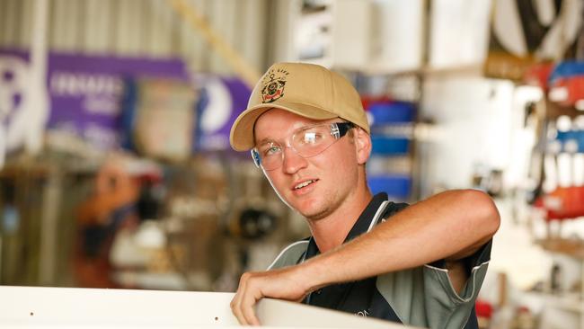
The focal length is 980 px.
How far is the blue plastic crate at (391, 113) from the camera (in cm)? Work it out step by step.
Endpoints: (368, 114), (415, 110)
Real size ≈ 38.2 cm
Size in the image = √((415 − 368)² + (114 − 110)²) = 47 px
Distance = focal length × real size ÷ size in the image = 980 × 38.2 ÷ 47 = 796.5 cm
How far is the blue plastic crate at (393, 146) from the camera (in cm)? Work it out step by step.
Endpoints: (372, 144), (410, 147)
Real size ≈ 30.3 cm
Size in the image = √((410 − 372)² + (147 − 144)²) = 38 px
Distance = focal length × real size ÷ size in the image = 980 × 30.3 ÷ 38 = 781.4 cm
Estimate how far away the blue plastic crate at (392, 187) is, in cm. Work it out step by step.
Endpoints: (368, 183), (411, 183)
Real size ≈ 35.0 cm
Size in the image = 411 − 368 = 43 px
Distance = focal length × real size ÷ size in the image = 980 × 35.0 ÷ 43 = 797.7 cm
